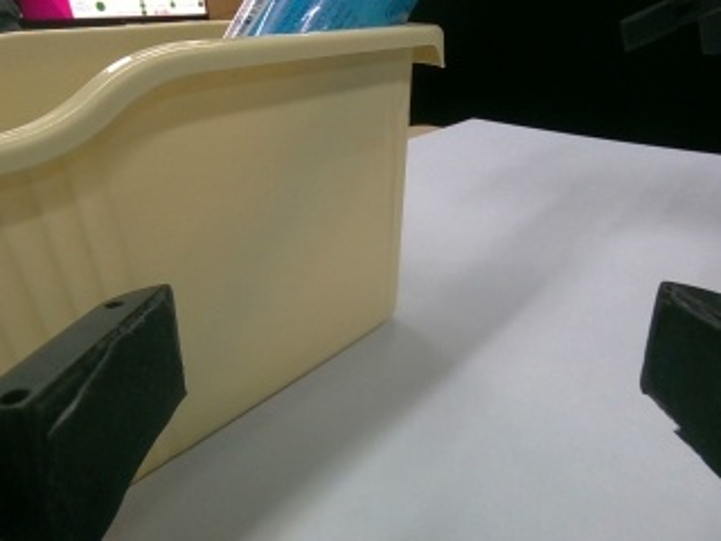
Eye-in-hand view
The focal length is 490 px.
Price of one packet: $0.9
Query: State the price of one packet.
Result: One packet costs $0.9.
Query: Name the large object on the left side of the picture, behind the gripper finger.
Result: A cream plastic bin
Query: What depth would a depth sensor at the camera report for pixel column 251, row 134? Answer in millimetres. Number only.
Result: 172
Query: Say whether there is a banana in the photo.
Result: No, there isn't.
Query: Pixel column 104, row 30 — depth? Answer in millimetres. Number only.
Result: 256
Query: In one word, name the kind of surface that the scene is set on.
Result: Table
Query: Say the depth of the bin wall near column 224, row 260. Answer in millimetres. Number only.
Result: 183
